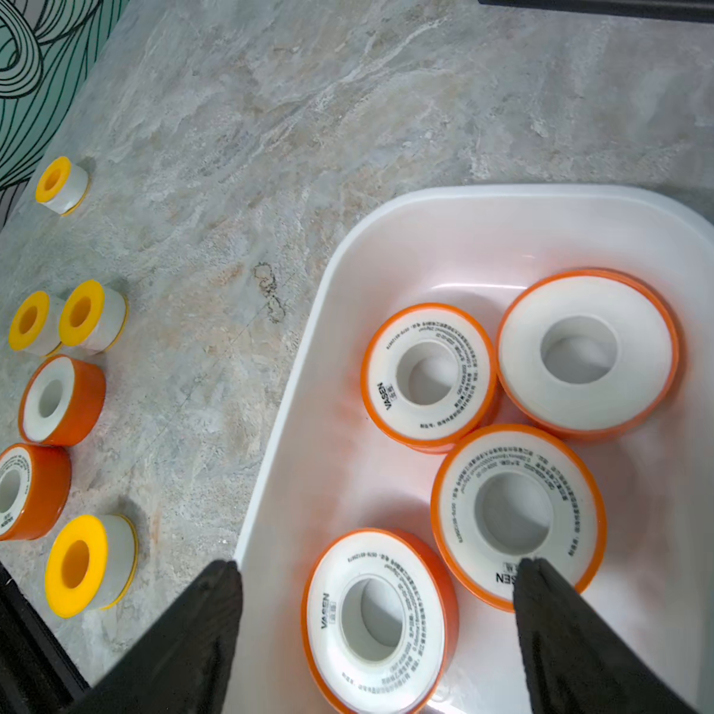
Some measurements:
fingertips to the orange-rimmed white-faced spool at column 517, row 499 (millimeters) = 107
forward gripper travel left to the orange-rimmed sealing tape at column 60, row 405 (millimeters) = 213
gripper lateral delta to the orange-rimmed sealing tape at column 60, row 405 (millimeters; positive means right) = -257
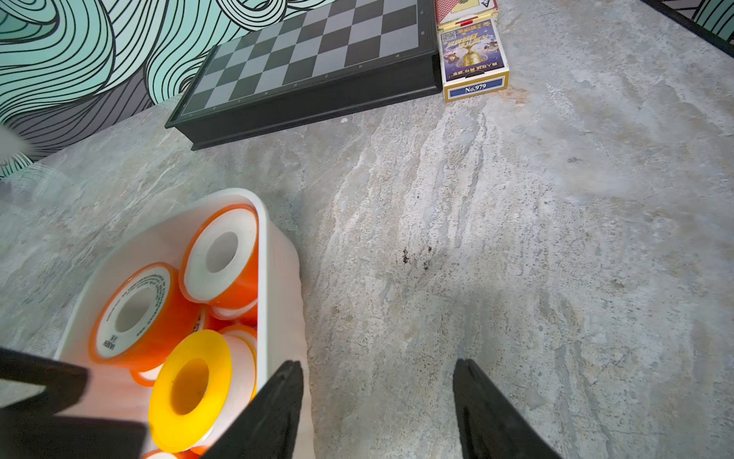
fingertips to the orange-rimmed white-faced spool at column 218, row 281 (millimeters) = 133
forward gripper travel left to the white storage box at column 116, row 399 (millimeters) = 51
gripper lateral delta to the small yellow plastic spool at column 212, row 352 (millimeters; positive means right) = -97
